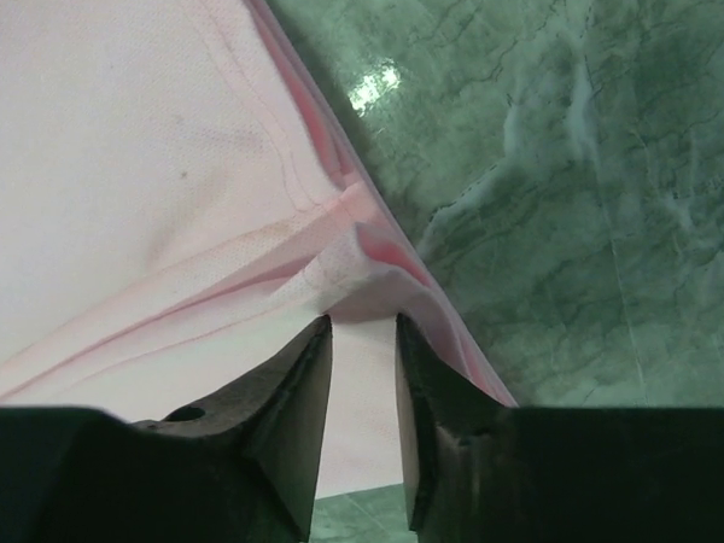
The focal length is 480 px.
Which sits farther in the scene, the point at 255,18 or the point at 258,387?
the point at 255,18

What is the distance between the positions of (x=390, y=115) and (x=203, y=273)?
0.089 meters

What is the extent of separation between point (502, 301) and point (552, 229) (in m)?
0.026

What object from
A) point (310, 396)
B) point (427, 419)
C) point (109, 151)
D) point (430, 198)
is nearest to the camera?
point (427, 419)

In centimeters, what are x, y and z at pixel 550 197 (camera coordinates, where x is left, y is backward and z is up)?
(-4.8, -11.9, 1.9)

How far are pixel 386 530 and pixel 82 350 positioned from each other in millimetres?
159

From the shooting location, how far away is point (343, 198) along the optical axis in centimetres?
13.8

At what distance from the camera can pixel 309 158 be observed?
5.34 inches

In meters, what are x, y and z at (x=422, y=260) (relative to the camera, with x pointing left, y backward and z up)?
(-0.018, -0.140, 0.003)

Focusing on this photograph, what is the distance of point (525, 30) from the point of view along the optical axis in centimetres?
10.4

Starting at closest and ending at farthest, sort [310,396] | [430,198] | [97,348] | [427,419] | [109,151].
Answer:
[427,419], [310,396], [430,198], [109,151], [97,348]

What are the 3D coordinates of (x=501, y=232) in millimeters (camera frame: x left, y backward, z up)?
(-38, -128, 11)

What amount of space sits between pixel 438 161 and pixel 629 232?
0.169 ft

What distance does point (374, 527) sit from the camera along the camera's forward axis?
0.213m

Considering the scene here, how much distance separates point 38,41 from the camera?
5.72 inches

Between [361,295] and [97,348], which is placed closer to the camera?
[361,295]

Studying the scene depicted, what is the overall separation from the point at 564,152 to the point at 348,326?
87mm

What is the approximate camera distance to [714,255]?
0.367ft

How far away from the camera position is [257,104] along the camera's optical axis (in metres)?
0.133

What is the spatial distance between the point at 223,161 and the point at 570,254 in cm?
10.4

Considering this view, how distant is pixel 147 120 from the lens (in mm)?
147

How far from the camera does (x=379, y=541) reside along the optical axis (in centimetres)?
21.7

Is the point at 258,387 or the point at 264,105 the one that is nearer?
the point at 258,387
